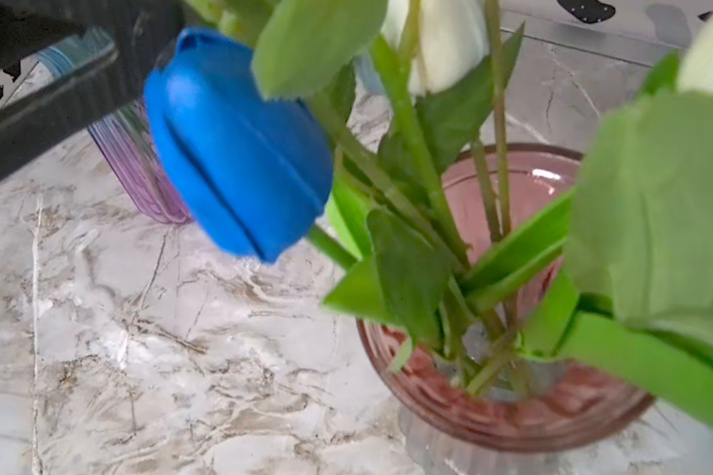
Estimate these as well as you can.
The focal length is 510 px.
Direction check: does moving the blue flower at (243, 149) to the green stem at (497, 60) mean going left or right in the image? Right
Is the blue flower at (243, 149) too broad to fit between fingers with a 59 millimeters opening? No
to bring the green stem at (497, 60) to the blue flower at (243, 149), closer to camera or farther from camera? Closer
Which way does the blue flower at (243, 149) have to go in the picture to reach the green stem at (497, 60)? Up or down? Up
